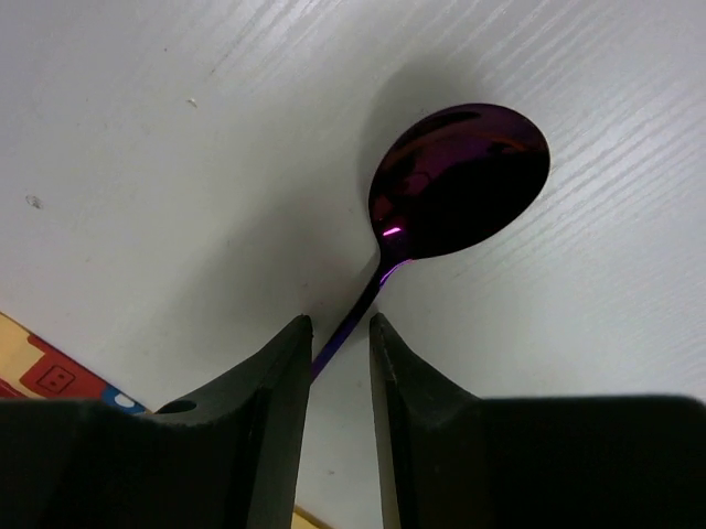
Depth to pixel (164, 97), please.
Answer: Approximately 117 mm
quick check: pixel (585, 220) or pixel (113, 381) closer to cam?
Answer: Pixel (585, 220)
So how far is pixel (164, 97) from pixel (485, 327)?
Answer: Approximately 123 mm
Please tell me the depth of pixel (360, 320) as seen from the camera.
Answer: Approximately 150 mm
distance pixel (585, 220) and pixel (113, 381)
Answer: Approximately 179 mm
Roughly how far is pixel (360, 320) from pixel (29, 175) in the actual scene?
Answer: Approximately 111 mm
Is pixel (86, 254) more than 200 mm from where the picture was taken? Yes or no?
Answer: No
